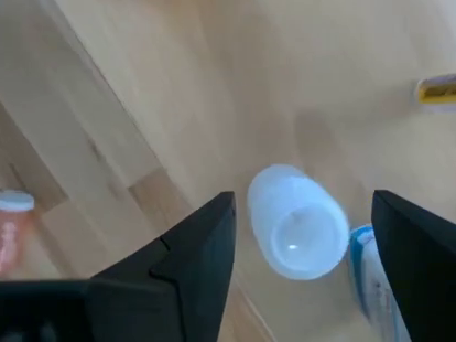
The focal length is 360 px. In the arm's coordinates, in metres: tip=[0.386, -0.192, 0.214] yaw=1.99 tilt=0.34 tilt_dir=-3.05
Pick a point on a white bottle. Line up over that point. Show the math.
White bottle: at (295, 220)
Spot straight below the gripper: (304, 199)
Error right in the picture ≈ -0.002 m
Error up in the picture ≈ -0.007 m
Picture right, in the arm's axes = (cos(yaw), sin(yaw)) = (cos(1.99), sin(1.99)) = (-0.407, 0.913)
Picture up, in the arm's axes = (-sin(yaw), cos(yaw)) = (-0.913, -0.407)
Move = error right × picture right + error up × picture up = -0.002 × (-0.407, 0.913) + (-0.007) × (-0.913, -0.407) = (0.007, 0.001) m
New position = tip + move = (0.386, -0.192) + (0.007, 0.001) = (0.393, -0.191) m
Length of the move = √(0.007² + 0.001²) = 0.007 m
Already lined up (within 0.02 m)? 0.007 < 0.02, so yes
